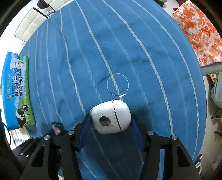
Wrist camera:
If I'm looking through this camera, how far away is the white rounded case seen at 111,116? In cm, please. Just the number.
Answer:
10.5
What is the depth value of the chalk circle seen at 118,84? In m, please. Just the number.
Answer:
0.137
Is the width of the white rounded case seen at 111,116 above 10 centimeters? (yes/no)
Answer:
no
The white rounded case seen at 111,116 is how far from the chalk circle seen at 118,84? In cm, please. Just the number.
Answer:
5.5
